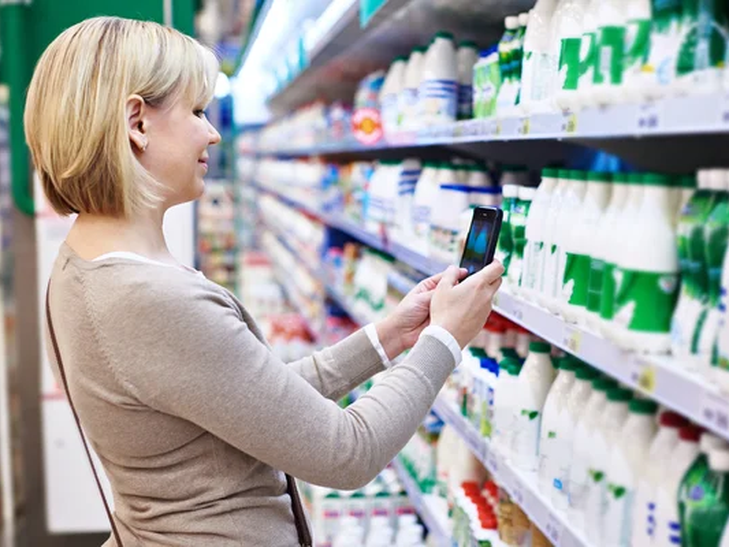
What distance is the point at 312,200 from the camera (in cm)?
553

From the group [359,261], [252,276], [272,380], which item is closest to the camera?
[272,380]

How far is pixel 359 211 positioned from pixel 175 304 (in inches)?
101

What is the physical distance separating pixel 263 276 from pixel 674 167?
760cm

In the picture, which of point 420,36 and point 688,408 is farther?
point 420,36

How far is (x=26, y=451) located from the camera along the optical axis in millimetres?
4268

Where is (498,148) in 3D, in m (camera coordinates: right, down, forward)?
(0.37, -0.34, 2.55)

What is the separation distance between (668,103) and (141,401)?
90cm

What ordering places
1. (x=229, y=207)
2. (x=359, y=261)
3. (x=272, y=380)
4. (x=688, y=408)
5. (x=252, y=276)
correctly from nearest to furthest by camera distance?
(x=688, y=408) < (x=272, y=380) < (x=359, y=261) < (x=252, y=276) < (x=229, y=207)

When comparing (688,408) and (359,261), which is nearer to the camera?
(688,408)

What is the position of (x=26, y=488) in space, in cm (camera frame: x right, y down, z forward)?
(-155, 99, 426)

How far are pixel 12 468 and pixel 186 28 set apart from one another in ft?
8.51

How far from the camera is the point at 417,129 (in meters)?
2.75

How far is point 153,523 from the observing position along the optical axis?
161cm

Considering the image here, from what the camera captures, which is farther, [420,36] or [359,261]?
[359,261]

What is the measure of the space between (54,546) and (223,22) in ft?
24.8

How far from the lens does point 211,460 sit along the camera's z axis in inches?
61.4

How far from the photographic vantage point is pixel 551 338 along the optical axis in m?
1.64

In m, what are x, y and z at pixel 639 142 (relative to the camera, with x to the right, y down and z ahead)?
(0.51, -0.24, 1.71)

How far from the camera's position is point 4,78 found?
13.1ft

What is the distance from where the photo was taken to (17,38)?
3853 mm

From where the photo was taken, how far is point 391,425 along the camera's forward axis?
1531 mm

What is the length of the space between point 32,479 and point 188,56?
10.6ft
